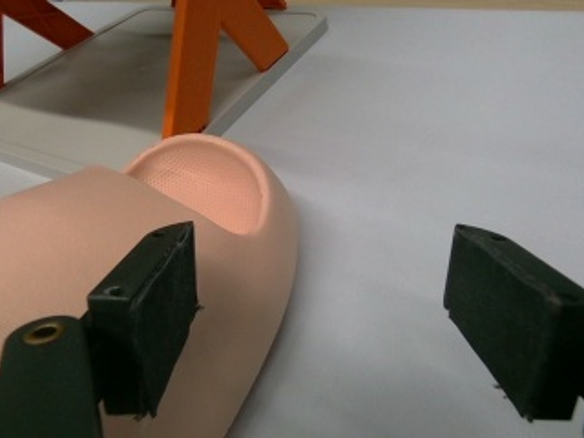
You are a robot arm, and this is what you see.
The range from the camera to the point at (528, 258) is 80 mm.
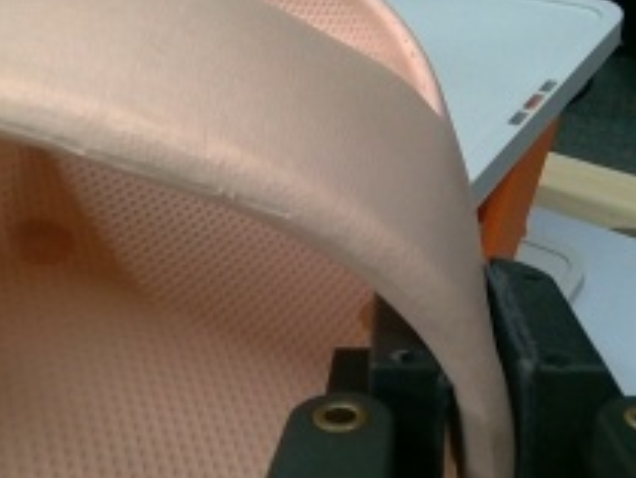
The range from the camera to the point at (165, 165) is 69 mm.
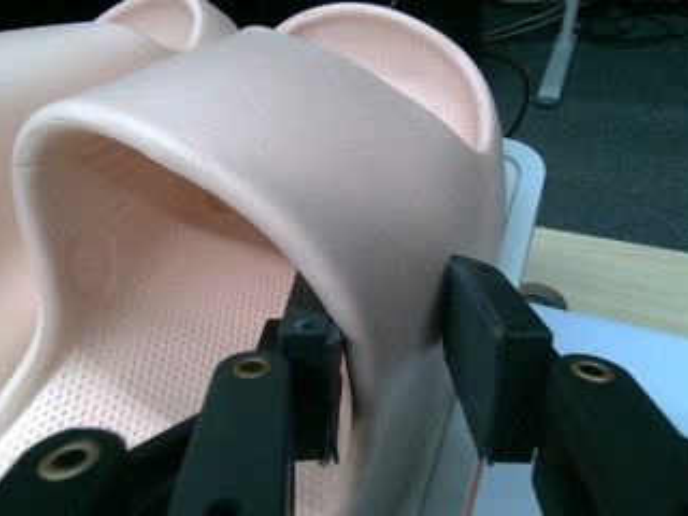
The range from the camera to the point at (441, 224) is 107 mm.
